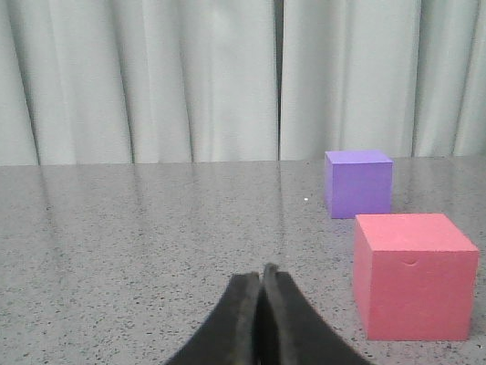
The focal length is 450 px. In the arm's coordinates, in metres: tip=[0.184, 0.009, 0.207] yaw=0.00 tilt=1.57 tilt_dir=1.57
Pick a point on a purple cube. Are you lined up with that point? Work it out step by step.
Purple cube: at (359, 175)
Spot straight below the gripper: below the image
Gap right in the image ≈ 0.106 m
Gap up in the image ≈ 0.334 m
Image right, in the arm's axes = (cos(yaw), sin(yaw)) = (cos(0.00), sin(0.00)) = (1.000, 0.000)
Image up, in the arm's axes = (-sin(yaw), cos(yaw)) = (0.000, 1.000)
Move = gap right * image right + gap up * image up = 0.106 * (1.000, 0.000) + 0.334 * (0.000, 1.000) = (0.106, 0.334) m
New position = tip + move = (0.184, 0.009) + (0.106, 0.334) = (0.290, 0.343) m
Length of the move = sqrt(0.106^2 + 0.334^2) = 0.350 m
Lined up (within 0.02 m)? 0.350 >= 0.02, so no
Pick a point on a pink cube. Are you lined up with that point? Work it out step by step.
Pink cube: at (416, 262)
Spot straight below the gripper: below the image
Gap right in the image ≈ 0.091 m
Gap up in the image ≈ 0.131 m
Image right, in the arm's axes = (cos(yaw), sin(yaw)) = (cos(0.00), sin(0.00)) = (1.000, 0.000)
Image up, in the arm's axes = (-sin(yaw), cos(yaw)) = (0.000, 1.000)
Move = gap right * image right + gap up * image up = 0.091 * (1.000, 0.000) + 0.131 * (0.000, 1.000) = (0.091, 0.131) m
New position = tip + move = (0.184, 0.009) + (0.091, 0.131) = (0.275, 0.140) m
Length of the move = sqrt(0.091^2 + 0.131^2) = 0.160 m
Lined up (within 0.02 m)? 0.160 >= 0.02, so no
